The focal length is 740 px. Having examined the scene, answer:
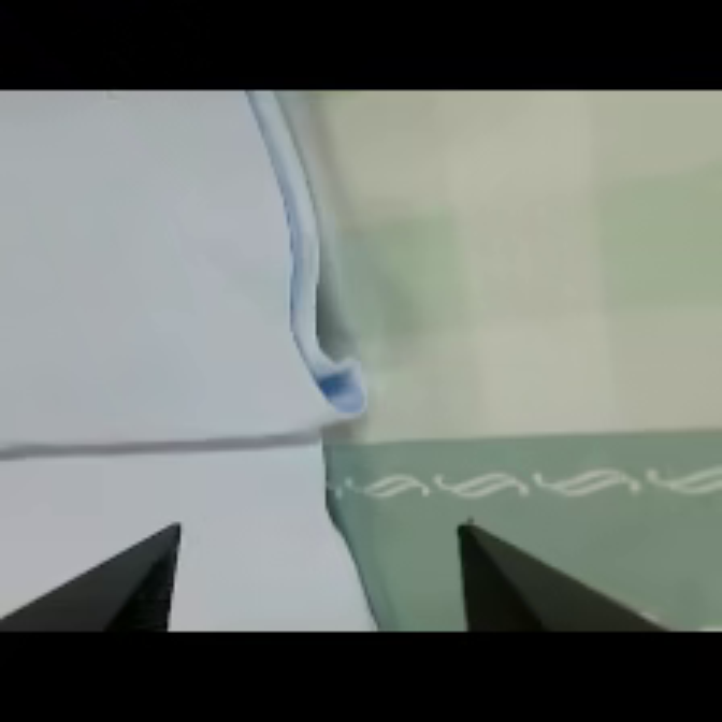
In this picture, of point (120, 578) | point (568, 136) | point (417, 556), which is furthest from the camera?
point (417, 556)

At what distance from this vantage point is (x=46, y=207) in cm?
29.3

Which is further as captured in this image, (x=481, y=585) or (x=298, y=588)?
(x=298, y=588)

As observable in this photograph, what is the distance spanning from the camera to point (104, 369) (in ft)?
1.06

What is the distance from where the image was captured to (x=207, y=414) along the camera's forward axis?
31.2 cm

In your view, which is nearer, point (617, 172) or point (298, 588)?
point (617, 172)

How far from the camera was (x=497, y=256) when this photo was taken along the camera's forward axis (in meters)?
0.24

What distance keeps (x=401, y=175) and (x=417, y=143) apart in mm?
11

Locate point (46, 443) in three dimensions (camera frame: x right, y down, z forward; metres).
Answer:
(-0.130, 0.020, 0.360)

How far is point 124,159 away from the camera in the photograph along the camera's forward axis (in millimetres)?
270

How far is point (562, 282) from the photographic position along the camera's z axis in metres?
0.23

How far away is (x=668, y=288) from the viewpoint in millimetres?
221

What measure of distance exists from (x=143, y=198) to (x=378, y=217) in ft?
0.30

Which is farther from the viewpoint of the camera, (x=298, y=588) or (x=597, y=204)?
(x=298, y=588)

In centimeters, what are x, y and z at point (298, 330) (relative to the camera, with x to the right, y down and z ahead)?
(-0.6, -2.7, 27.6)

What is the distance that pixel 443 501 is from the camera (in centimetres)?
28.6

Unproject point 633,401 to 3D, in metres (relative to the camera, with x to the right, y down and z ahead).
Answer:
(0.104, 0.000, 0.241)

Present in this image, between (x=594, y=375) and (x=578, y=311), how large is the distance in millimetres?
23

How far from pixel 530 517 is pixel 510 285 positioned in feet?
0.29

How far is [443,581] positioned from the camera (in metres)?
0.30

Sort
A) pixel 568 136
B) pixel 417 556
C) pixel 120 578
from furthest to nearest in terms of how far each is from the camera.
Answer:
pixel 417 556 > pixel 568 136 > pixel 120 578

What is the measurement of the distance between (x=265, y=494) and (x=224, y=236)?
11.3cm
